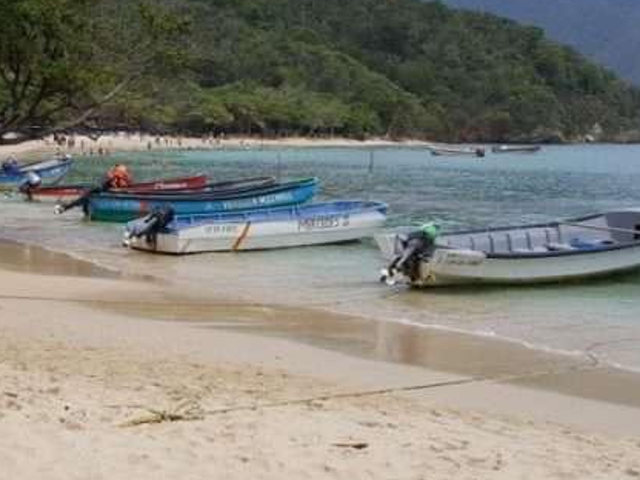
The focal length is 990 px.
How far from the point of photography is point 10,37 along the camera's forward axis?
2145 cm

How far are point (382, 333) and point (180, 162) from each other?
56.0 m

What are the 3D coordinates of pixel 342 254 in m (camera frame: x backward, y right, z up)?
(-20.39, 0.44, -0.29)

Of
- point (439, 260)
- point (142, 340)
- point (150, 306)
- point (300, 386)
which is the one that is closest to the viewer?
point (300, 386)

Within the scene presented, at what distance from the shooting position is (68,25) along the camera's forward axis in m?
21.5

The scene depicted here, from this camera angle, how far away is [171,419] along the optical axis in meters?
6.10

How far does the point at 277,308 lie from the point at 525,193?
3183 centimetres

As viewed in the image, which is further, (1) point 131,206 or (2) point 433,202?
(2) point 433,202

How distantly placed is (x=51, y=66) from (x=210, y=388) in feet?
52.1

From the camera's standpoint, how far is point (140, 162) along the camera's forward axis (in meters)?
64.4

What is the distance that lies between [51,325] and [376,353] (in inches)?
133

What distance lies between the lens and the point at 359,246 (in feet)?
71.4

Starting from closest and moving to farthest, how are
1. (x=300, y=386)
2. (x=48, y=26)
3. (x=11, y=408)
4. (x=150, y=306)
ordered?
(x=11, y=408), (x=300, y=386), (x=150, y=306), (x=48, y=26)

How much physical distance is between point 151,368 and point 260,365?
1.19 metres

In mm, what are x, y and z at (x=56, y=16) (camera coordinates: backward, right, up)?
(-20890, -5711, 4836)

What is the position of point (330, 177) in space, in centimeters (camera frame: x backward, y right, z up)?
(-5276, 49, 334)

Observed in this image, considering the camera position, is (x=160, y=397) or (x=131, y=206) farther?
(x=131, y=206)

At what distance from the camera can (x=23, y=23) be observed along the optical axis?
21042 mm

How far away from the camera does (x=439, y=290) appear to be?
15.8 metres

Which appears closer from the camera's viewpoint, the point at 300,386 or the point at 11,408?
the point at 11,408

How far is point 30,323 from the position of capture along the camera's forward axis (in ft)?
33.1

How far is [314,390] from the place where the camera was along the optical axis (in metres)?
7.95

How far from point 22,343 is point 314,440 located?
13.0 ft
